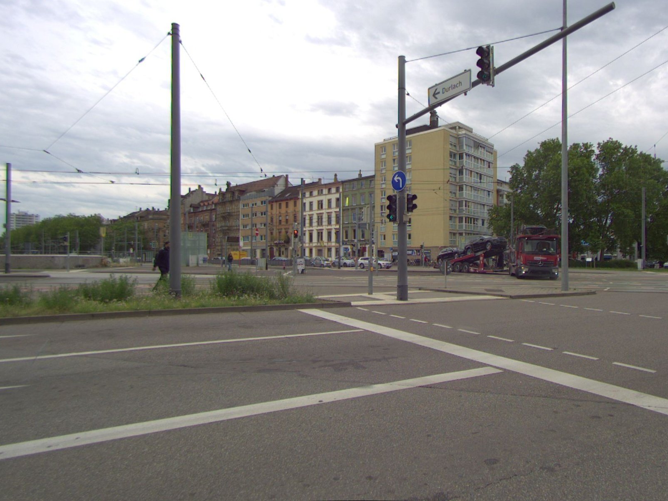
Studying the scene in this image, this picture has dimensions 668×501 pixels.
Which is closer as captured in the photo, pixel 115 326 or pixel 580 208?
pixel 115 326

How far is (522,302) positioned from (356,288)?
6.67 m

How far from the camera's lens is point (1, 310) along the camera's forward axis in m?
8.29

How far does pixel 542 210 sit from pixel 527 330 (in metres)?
71.0

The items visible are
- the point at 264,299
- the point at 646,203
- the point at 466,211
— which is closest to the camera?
the point at 264,299

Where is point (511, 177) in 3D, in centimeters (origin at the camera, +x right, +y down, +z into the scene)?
(3095, -1221, 6956)

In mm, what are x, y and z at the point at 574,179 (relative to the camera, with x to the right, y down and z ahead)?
(34452, -9796, 56577)

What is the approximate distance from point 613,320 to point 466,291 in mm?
6105

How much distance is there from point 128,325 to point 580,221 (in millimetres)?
77190

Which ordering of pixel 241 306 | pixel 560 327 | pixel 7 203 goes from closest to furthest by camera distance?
1. pixel 560 327
2. pixel 241 306
3. pixel 7 203

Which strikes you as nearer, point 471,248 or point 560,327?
point 560,327

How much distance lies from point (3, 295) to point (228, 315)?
18.8 ft

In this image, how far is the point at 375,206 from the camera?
3126 inches

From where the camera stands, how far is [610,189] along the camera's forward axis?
202 ft

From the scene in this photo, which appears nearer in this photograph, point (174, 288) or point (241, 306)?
point (241, 306)

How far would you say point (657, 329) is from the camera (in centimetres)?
772

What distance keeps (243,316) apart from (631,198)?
72875 millimetres

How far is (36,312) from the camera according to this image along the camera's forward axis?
8456 millimetres

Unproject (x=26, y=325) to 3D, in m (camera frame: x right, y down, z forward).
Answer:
(-5.42, 1.27, 7.67)

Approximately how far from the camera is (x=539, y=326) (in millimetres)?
7983

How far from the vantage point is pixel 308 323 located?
26.6 feet

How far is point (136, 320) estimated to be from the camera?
8.27 meters

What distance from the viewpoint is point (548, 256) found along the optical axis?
2627 centimetres
